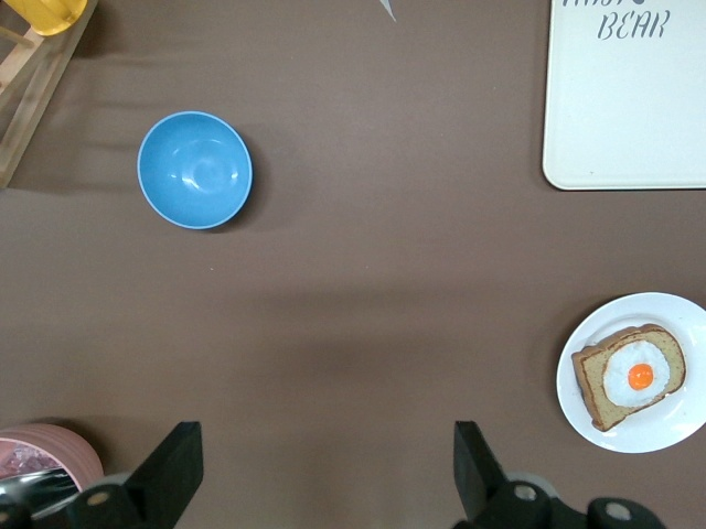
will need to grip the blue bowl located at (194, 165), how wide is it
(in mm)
134 millimetres

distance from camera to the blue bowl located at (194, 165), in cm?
54 centimetres

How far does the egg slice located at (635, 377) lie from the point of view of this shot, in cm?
55 centimetres

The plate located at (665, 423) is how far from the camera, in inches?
23 inches

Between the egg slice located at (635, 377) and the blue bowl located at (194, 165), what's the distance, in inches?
25 inches

